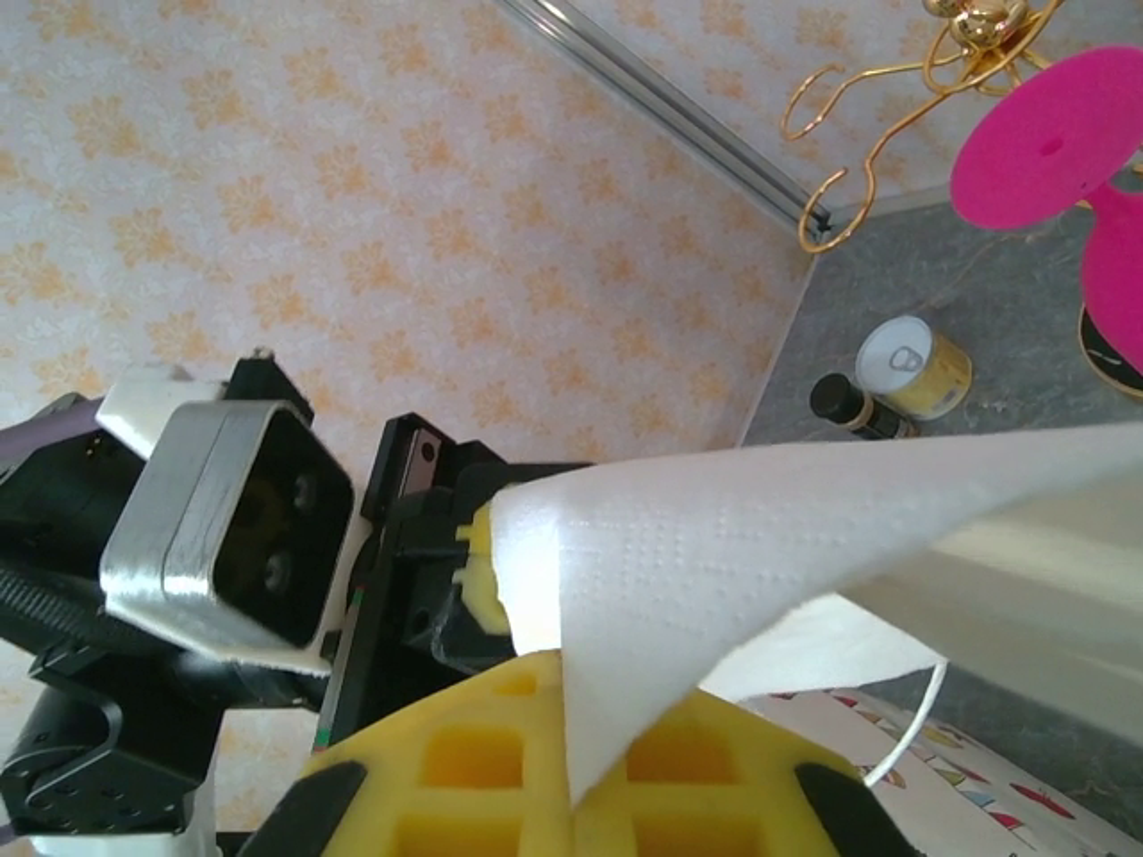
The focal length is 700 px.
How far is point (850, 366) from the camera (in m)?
0.738
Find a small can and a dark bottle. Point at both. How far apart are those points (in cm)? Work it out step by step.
Small can: pixel (911, 366), depth ≈ 59.3 cm
Dark bottle: pixel (840, 402), depth ≈ 58.8 cm
Offset in the image plane ≈ 7.0 cm
Depth offset = 59.3 - 58.8 = 0.5 cm
Total distance = √(offset in the image plane² + depth offset²) = √(7.0² + 0.5²) = 7.0 cm
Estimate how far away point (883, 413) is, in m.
0.610
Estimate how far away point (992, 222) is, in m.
0.275
